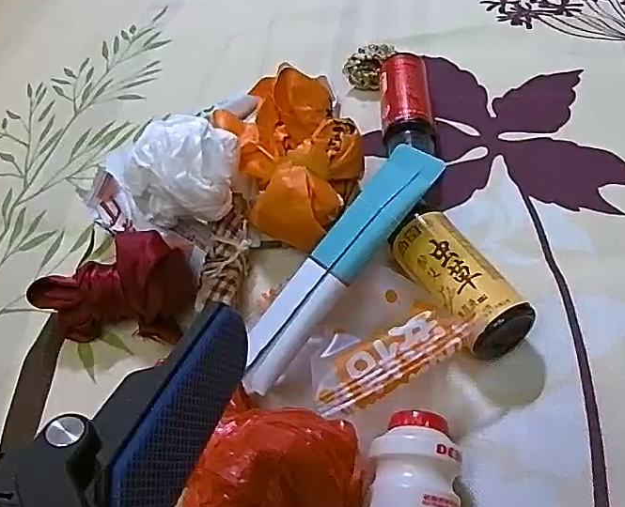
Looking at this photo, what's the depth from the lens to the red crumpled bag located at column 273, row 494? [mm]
125
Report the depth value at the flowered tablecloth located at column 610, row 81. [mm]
248
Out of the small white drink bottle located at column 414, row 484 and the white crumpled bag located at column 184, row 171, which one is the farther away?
white crumpled bag
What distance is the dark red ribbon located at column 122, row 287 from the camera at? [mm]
201
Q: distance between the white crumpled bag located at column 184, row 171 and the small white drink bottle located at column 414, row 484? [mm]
122
